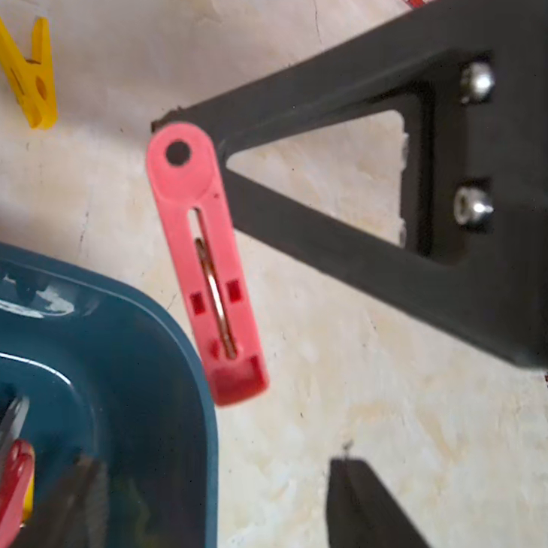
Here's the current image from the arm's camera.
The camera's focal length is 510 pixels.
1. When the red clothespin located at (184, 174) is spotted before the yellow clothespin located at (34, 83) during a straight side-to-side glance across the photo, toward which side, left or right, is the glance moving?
Left
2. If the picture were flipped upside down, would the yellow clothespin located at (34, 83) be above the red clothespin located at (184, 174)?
No
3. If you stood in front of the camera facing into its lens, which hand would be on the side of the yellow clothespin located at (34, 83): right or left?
Right
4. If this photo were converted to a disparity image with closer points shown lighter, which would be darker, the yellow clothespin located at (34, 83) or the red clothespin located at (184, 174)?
The yellow clothespin
